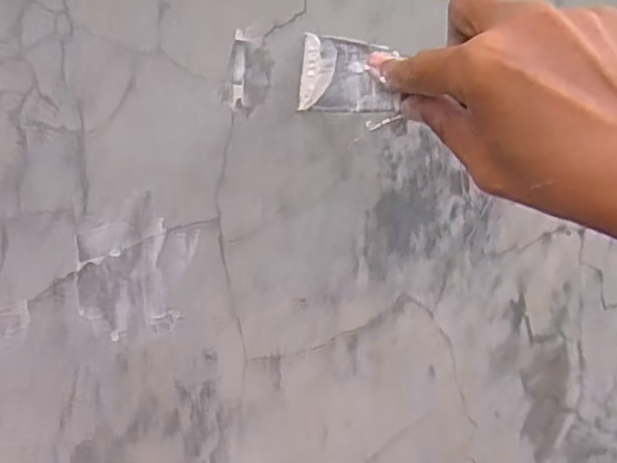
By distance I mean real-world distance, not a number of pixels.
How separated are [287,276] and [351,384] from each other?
0.089 m

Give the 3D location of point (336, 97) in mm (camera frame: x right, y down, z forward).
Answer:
(14, -66, 330)

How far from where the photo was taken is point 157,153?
30.4cm

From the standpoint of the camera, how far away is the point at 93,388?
307mm

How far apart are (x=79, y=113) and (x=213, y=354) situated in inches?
5.40

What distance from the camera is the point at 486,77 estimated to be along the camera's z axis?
0.231 m

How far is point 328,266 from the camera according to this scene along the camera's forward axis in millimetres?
376

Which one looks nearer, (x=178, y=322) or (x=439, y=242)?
(x=178, y=322)

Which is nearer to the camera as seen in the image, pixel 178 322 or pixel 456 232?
pixel 178 322

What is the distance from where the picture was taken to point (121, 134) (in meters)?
0.292

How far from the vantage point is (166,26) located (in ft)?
0.967

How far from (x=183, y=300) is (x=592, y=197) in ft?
0.632

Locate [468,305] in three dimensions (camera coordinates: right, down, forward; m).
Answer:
(0.111, 0.051, 0.457)

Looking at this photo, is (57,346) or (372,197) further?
(372,197)

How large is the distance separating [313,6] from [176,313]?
167 mm

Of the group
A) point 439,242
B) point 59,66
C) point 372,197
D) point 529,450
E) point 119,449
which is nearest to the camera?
point 59,66

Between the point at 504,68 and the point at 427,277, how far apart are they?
0.217m

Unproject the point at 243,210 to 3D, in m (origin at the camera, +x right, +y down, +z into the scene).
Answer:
(-0.033, -0.011, 0.336)

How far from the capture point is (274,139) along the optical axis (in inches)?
13.39

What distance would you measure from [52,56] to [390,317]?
245 millimetres

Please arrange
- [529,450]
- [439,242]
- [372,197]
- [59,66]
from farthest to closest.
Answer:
[529,450] > [439,242] > [372,197] > [59,66]

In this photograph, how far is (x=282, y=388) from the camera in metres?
0.374

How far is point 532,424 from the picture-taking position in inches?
21.04
